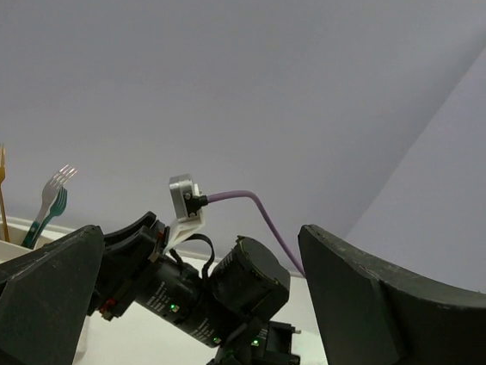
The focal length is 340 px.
Sideways adjustment for the silver fork at (51,189), in meters?
Answer:
left 0.230
The teal fork at (57,210) within 0.6 metres of the fingers' ends? (Y/N)
Answer:
Y
How far ahead, along the approach direction, is the silver fork at (51,189) from the gripper fingers, in meters?
Answer:
0.232
